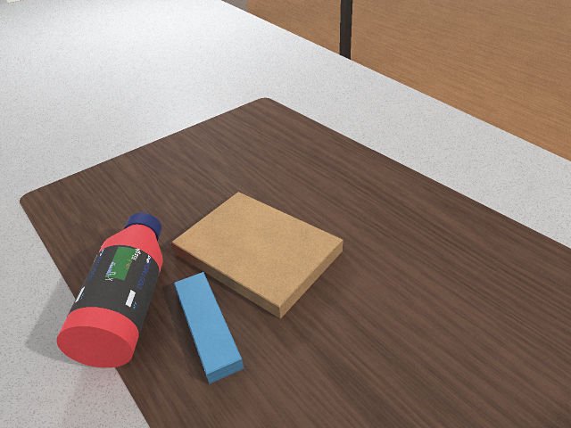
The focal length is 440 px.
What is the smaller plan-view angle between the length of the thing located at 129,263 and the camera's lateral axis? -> 89 deg.
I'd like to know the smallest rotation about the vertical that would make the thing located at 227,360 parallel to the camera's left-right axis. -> 65 deg.
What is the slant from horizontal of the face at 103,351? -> 90 deg.
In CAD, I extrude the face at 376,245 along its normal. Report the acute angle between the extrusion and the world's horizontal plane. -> 90 deg.
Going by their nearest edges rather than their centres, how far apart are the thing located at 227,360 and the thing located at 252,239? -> 7 mm.
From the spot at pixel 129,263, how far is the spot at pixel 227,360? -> 103 mm.
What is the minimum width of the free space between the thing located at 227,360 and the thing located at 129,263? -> 13 mm.
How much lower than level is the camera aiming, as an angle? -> 40 deg.
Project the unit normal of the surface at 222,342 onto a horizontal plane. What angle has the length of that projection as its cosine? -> 90 deg.
